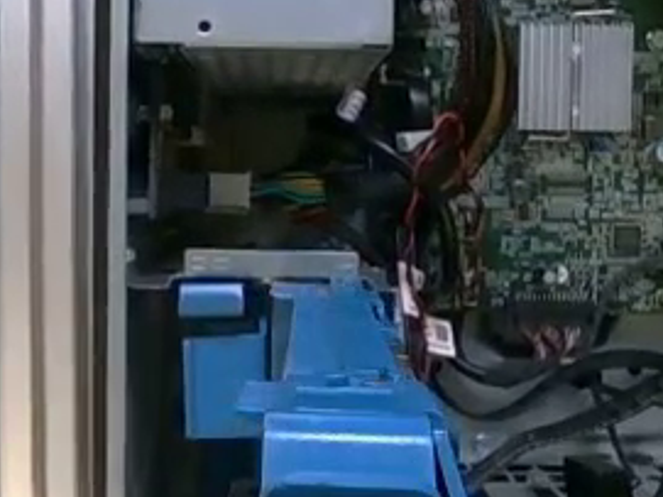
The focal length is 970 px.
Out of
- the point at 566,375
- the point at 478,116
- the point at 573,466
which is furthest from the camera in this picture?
the point at 566,375

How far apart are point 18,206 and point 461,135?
0.604ft

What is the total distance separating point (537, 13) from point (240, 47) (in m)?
0.18

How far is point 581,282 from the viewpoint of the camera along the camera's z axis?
388 millimetres

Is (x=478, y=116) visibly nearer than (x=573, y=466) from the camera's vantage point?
No

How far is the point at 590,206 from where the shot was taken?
386 millimetres

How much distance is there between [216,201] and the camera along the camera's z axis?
0.29 m

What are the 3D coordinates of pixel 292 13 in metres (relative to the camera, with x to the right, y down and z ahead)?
(-0.010, -0.056, 0.231)

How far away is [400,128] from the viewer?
349mm

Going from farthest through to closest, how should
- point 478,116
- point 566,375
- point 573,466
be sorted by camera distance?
point 566,375 > point 478,116 > point 573,466

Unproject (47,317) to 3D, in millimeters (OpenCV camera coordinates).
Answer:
(-117, 28, 392)

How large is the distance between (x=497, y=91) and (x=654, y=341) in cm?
14.5

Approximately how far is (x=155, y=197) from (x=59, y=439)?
18.0cm

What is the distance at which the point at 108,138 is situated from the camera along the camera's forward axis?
228 mm

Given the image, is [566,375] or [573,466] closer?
[573,466]

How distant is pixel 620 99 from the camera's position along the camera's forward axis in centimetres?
37.8

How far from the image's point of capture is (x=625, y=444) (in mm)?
401

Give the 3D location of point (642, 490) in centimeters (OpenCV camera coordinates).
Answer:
(11.5, 9.0, 37.1)

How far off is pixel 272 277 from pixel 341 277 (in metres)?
0.02

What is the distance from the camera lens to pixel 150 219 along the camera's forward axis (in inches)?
9.99

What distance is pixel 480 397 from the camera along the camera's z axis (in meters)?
0.40

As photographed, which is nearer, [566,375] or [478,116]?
[478,116]
